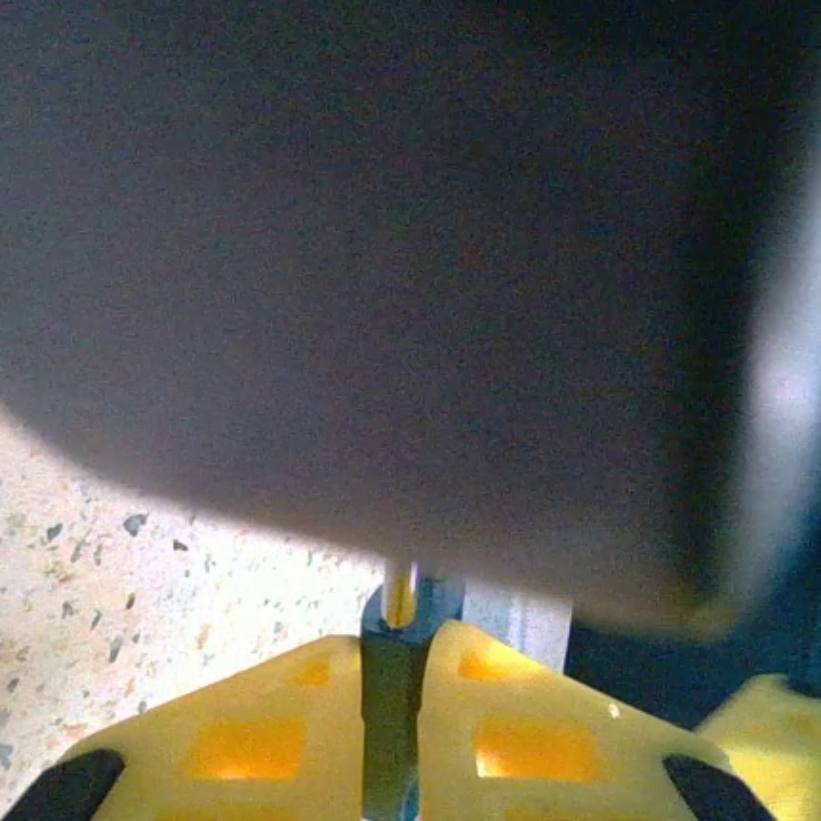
Q1. Need the vertical delta between the gripper's pointing axis and the lock at (389, 660) in end-effector coordinates. [inches]
A1. up: 0.4 in

